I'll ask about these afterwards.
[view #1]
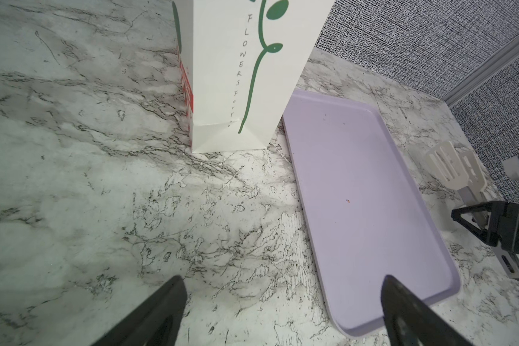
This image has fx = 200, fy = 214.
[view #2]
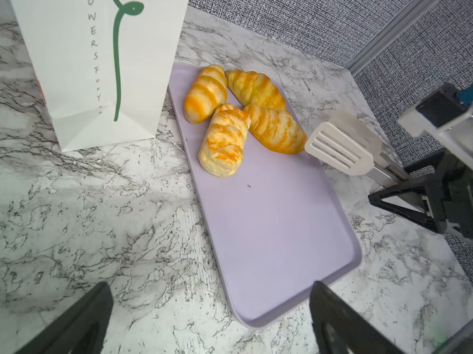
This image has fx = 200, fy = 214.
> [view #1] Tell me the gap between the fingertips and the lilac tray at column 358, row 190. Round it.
29 cm, roughly.
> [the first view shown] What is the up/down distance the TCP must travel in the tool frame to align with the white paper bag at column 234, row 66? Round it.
The white paper bag at column 234, row 66 is 9 cm up.
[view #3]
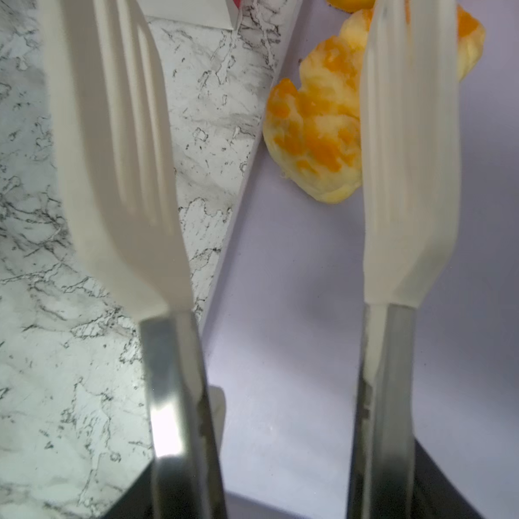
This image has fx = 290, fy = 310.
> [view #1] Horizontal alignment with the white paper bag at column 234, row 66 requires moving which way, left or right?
Confirmed: left.
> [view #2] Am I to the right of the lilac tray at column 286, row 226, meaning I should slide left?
No.
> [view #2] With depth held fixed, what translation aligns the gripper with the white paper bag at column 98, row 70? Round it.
Correction is 9 cm left and 9 cm up.
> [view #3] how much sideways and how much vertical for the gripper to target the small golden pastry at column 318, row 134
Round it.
Go 1 cm right and 7 cm up.
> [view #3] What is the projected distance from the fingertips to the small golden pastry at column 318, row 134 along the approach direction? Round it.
Roughly 7 cm ahead of the tips.
